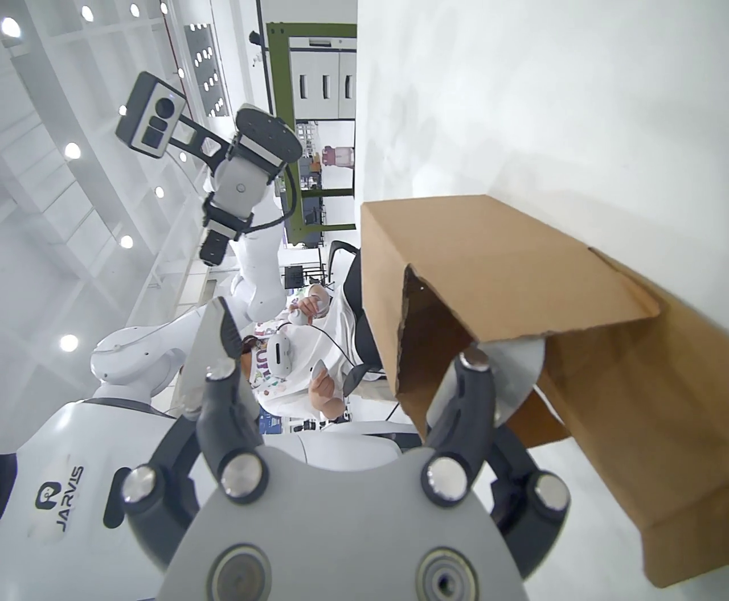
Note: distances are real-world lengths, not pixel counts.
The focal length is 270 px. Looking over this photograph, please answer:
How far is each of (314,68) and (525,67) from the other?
1440mm

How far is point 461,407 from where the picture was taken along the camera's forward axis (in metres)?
0.07

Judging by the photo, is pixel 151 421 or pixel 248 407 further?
pixel 151 421

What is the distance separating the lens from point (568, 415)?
120 mm

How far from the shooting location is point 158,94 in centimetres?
22.0

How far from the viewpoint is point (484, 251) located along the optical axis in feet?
0.35

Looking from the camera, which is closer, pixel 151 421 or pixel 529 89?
pixel 529 89

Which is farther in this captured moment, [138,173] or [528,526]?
[138,173]

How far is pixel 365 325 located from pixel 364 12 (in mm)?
708

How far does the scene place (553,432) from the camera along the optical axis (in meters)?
0.12

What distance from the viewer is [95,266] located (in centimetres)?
369.0

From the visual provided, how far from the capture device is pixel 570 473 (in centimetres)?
12.4

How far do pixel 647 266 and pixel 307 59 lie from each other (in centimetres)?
154.2

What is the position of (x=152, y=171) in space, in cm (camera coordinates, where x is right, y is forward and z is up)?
(-377.6, 468.6, 199.3)

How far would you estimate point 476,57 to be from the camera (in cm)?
16.0

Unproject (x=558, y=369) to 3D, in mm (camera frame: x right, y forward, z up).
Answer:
(95, 124, -42)

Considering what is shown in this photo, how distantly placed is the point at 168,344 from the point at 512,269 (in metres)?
0.59
